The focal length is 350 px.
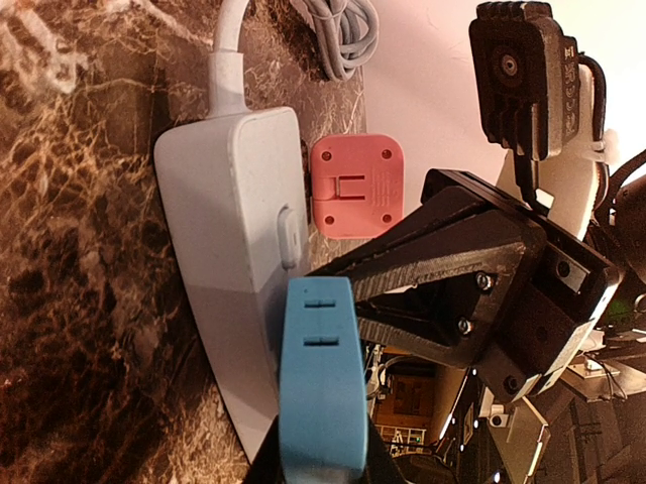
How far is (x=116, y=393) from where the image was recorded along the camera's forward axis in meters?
0.07

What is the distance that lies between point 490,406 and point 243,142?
2.914 ft

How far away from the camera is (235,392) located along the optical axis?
4.42 inches

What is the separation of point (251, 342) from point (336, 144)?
0.14 m

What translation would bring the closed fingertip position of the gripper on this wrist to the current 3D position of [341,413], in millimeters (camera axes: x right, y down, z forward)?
(2, -23, -35)

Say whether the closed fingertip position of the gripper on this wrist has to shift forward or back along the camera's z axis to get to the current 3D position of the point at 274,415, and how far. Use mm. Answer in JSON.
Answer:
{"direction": "forward", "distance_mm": 18}

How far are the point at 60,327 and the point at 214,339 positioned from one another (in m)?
0.05

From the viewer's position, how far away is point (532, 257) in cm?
10.7

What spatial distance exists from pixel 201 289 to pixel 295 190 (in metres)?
0.04

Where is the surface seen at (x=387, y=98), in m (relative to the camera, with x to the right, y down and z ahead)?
(0.110, -0.219, 0.486)

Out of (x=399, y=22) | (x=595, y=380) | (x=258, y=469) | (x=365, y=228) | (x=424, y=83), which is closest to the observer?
(x=258, y=469)

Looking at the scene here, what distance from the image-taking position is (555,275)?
108 millimetres

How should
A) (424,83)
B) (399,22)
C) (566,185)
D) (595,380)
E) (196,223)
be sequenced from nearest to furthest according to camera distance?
(196,223)
(566,185)
(399,22)
(424,83)
(595,380)

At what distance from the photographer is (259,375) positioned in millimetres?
102

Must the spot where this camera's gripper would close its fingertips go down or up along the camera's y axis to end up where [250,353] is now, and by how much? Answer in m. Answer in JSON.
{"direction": "up", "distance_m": 0.021}

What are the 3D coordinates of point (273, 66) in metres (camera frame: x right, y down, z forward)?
(-0.020, -0.084, 0.150)

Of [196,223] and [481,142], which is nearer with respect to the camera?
[196,223]

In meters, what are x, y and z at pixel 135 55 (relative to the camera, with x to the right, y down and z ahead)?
(-0.044, -0.046, 0.069)

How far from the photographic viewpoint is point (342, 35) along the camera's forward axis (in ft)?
0.79

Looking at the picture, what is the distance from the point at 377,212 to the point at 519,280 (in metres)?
0.11

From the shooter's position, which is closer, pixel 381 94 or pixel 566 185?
pixel 566 185

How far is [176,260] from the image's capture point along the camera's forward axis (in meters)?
0.09

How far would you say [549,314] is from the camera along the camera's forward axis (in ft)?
0.34

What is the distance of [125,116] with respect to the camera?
0.07m

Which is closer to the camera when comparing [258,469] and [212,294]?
[258,469]

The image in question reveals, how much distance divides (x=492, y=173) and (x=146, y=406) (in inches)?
22.49

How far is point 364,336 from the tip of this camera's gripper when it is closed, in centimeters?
3.9
